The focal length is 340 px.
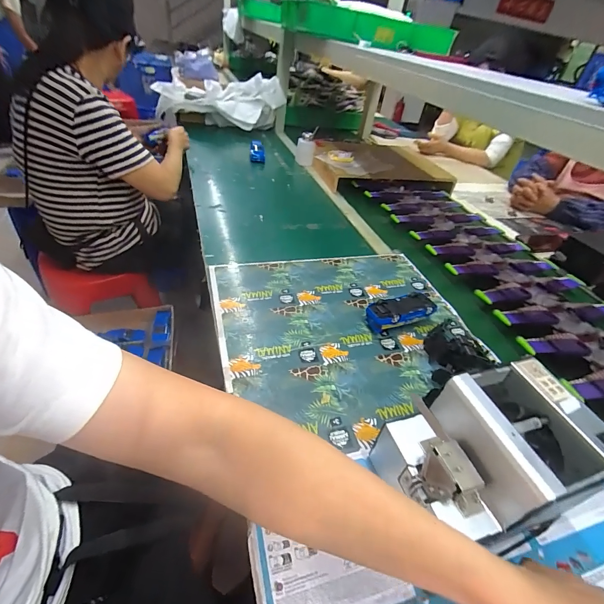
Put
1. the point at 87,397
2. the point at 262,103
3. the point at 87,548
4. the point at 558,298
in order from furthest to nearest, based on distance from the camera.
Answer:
the point at 262,103 > the point at 558,298 > the point at 87,548 > the point at 87,397

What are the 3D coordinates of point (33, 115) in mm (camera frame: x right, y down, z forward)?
(-592, -411, 739)

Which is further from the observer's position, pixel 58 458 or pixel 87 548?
pixel 58 458

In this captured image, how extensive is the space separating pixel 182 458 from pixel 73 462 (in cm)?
40.4

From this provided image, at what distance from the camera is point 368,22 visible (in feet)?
3.597

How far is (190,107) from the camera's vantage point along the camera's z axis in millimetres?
1446

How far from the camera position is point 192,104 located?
4.725 feet

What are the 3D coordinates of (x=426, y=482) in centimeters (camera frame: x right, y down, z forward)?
(12.1, 17.5, 32.6)

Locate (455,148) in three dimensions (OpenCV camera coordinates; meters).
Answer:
(0.734, -0.736, 1.603)

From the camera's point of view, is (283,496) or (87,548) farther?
(87,548)

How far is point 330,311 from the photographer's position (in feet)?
2.043

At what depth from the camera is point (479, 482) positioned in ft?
1.010

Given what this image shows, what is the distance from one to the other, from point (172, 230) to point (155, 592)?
3.317 ft

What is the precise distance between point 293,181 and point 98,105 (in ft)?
1.928

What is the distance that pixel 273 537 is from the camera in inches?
13.49

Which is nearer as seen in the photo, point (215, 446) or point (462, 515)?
point (215, 446)

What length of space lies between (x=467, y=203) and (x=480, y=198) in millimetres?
78

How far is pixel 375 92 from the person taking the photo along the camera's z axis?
1.754 meters

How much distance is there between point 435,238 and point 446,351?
430 millimetres

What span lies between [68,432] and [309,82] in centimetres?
203.4

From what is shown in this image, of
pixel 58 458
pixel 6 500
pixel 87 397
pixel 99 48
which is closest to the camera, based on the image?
pixel 87 397

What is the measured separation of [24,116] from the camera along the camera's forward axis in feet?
2.458

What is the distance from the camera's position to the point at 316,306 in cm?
63.3
